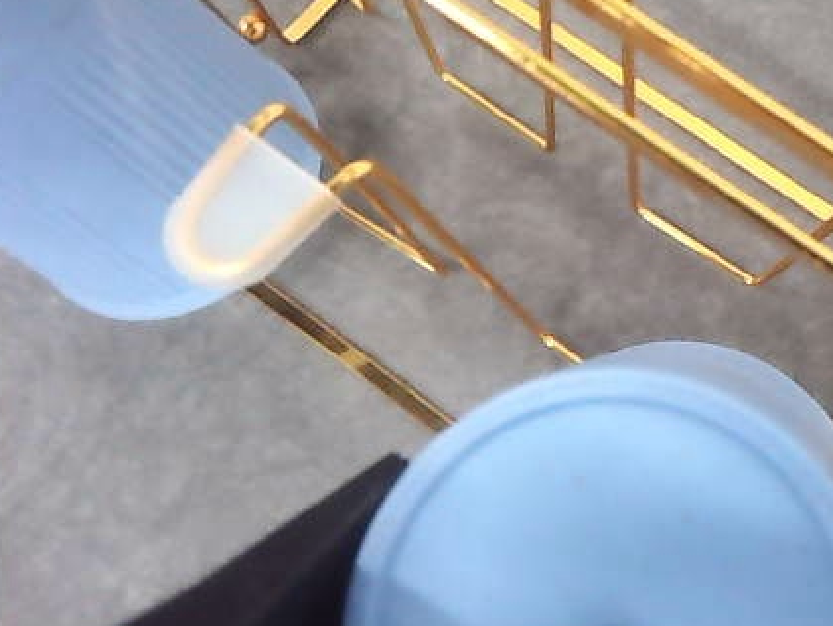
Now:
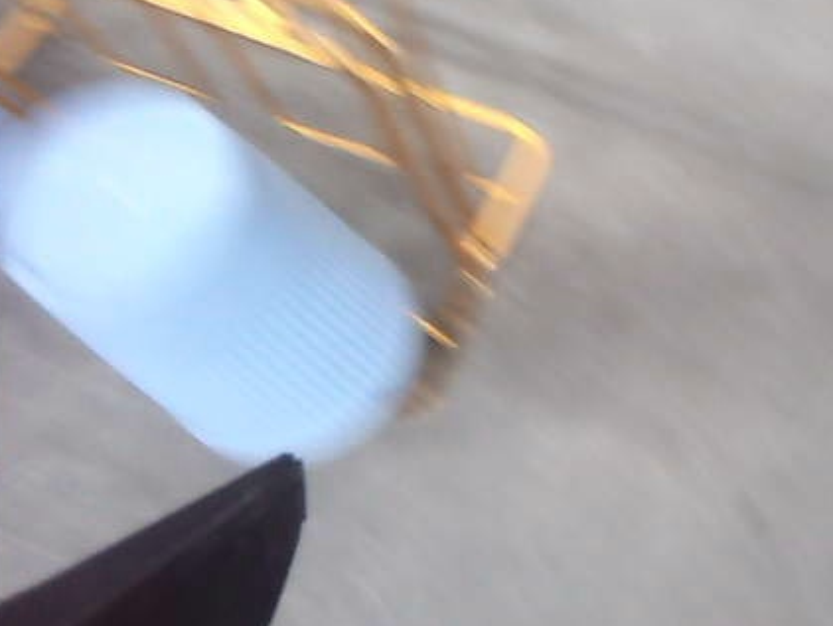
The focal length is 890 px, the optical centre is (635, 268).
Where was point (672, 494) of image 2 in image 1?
out of view
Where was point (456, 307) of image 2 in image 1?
hidden
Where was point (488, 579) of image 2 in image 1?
out of view
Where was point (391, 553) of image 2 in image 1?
out of view
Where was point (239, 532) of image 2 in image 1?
on the gripper
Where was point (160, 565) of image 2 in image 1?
on the gripper
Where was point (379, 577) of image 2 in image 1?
out of view
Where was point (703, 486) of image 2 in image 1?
out of view
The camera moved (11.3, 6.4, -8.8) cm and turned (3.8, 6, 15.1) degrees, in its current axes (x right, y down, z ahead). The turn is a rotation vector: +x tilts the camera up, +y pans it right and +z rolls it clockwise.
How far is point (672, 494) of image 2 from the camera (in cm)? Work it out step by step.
Same point in image 1: out of view, so can't triangulate
Depth ≈ 32.7 cm
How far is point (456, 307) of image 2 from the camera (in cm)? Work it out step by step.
Same point in image 1: hidden, so can't triangulate
Depth ≈ 34.7 cm
